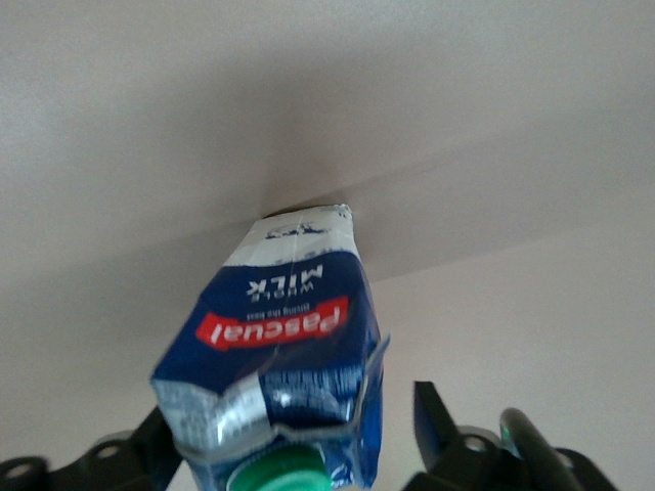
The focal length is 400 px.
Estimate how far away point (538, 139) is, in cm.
26.8
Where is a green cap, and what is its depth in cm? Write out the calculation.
Position in the image: (294, 467)
Opposite edges: (244, 467), (324, 467)
Apparent span = 324 − 244 = 80 px
Actual span ≈ 2.4 cm
Depth = focal length × actual span ÷ apparent span = 400 × 2.4 ÷ 80 = 12.0 cm
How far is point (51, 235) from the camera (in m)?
0.32
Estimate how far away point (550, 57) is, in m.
0.24
